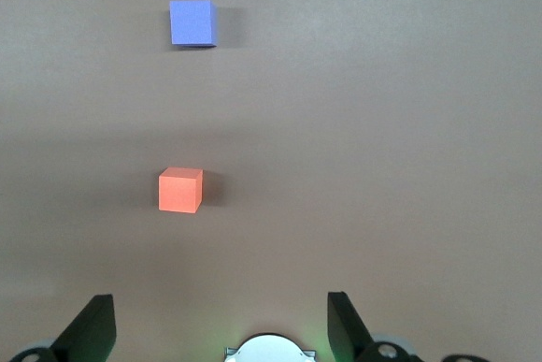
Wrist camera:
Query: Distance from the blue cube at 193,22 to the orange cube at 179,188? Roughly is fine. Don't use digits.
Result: ten inches
